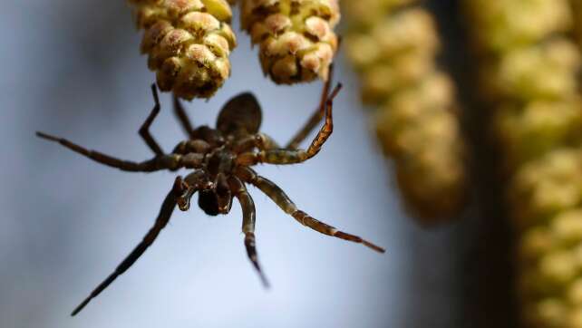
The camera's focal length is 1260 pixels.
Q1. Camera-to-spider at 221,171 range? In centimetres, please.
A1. 10.0 cm.

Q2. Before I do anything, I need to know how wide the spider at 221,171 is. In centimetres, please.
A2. 2.3 cm.

